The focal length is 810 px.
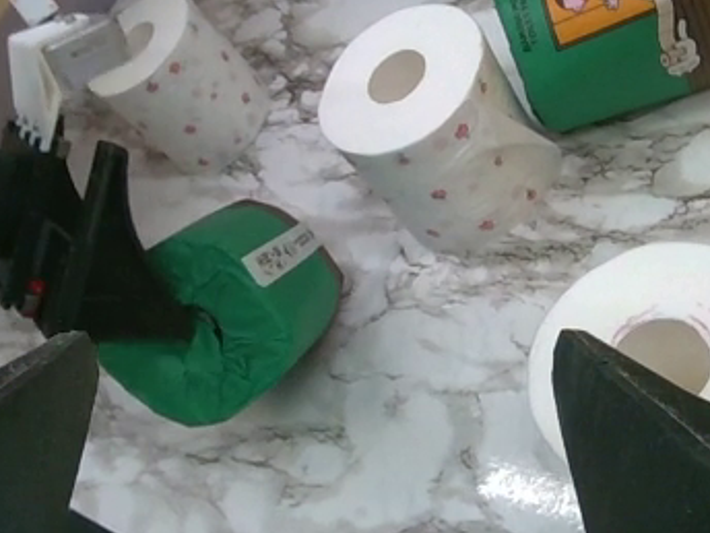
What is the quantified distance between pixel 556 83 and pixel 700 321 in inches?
7.67

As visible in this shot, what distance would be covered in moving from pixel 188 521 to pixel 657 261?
1.161 ft

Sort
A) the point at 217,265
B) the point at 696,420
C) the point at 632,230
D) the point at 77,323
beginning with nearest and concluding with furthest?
the point at 696,420
the point at 77,323
the point at 217,265
the point at 632,230

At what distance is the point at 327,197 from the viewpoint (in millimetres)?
615

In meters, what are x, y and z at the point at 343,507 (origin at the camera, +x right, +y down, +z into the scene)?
(-0.007, 0.142, 0.485)

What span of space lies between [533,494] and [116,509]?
0.302 m

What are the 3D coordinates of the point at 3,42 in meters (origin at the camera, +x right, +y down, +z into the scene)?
(-0.387, -0.247, 0.878)

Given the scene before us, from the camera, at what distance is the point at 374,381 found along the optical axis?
0.516 metres

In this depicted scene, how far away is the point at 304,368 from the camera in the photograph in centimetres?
54.8

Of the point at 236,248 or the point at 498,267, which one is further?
the point at 498,267

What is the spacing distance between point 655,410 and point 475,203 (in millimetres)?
391

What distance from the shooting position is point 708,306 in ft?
1.032

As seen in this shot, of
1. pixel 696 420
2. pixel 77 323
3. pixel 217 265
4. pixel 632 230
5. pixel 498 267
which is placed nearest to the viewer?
pixel 696 420

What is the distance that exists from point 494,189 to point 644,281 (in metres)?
0.164

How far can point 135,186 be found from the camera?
0.747m

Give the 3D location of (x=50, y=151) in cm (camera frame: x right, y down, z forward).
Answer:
(-15.1, -5.7, 39.7)

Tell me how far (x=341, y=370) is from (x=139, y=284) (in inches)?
6.36

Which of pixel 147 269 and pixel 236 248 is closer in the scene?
pixel 147 269

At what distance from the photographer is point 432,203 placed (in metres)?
0.483

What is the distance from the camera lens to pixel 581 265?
0.482 meters

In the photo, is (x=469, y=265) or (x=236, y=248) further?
(x=469, y=265)

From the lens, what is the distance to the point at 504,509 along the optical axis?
0.436 m

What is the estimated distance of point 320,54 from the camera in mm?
702
